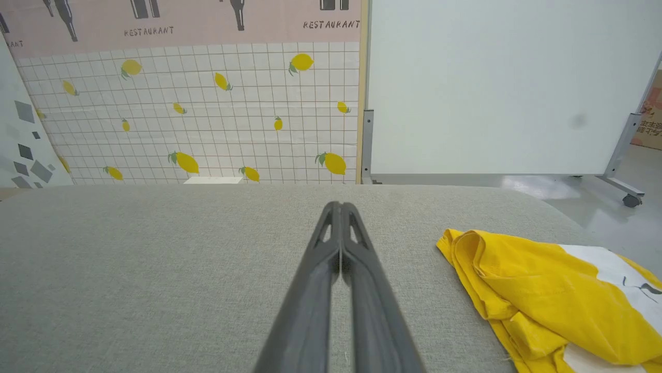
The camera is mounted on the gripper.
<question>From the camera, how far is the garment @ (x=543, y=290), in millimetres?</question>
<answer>214 millimetres</answer>
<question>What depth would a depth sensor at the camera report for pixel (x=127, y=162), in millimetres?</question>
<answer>1025 millimetres</answer>
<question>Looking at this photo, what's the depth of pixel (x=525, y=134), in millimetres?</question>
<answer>1089 millimetres</answer>
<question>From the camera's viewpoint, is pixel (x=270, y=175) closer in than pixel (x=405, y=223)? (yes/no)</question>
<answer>no</answer>
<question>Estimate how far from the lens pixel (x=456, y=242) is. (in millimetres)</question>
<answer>279 millimetres</answer>
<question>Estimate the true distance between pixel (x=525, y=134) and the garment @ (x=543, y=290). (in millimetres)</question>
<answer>1134 millimetres</answer>
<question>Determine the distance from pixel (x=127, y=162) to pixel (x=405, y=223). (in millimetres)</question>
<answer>1159 millimetres</answer>
